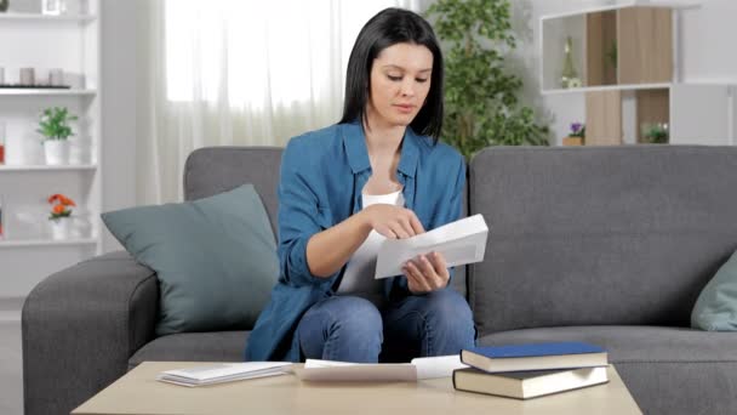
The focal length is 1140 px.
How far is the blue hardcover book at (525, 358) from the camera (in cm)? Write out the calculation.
Endpoints: (461, 361), (607, 352)
Physical size ~ 22.9 cm
Size in the image = sqrt((607 - 461)**2 + (361 - 352)**2) = 146 px
Distance from the camera = focal length * physical size / size in the image = 1140 * 22.9 / 146 = 178.8 cm
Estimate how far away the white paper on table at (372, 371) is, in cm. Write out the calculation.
Endpoints: (299, 372), (467, 366)
Physical size ~ 27.1 cm
Size in the image = sqrt((467 - 299)**2 + (372 - 366)**2) = 168 px
Distance from the camera = focal length * physical size / size in the image = 1140 * 27.1 / 168 = 183.9 cm
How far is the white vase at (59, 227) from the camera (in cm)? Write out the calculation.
Endpoints: (60, 217), (60, 240)
Physical size ~ 11.4 cm
Size in the image = 240 - 217 = 23 px
Distance from the camera = focal length * physical size / size in the image = 1140 * 11.4 / 23 = 565.0 cm
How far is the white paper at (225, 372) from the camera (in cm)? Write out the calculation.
Endpoints: (159, 380), (292, 365)
Physical size ~ 22.1 cm
Size in the image = sqrt((292 - 159)**2 + (380 - 365)**2) = 134 px
Distance from the camera = focal length * physical size / size in the image = 1140 * 22.1 / 134 = 188.0 cm
